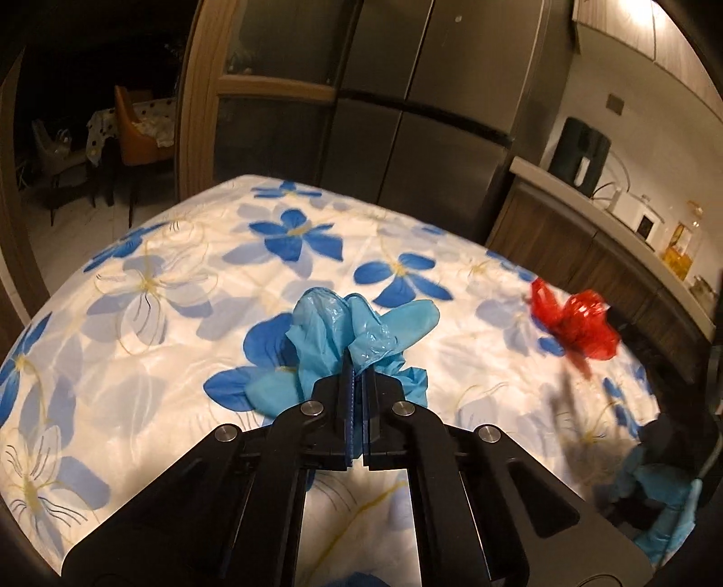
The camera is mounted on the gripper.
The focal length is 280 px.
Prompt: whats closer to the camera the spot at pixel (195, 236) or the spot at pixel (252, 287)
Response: The spot at pixel (252, 287).

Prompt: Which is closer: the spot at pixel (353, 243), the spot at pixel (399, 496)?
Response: The spot at pixel (399, 496).

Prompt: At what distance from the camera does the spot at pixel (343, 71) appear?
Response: 33.9 in.

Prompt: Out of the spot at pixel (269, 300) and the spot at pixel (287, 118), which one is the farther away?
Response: The spot at pixel (287, 118).

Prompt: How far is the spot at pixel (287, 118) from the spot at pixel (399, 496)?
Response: 46.4 in.

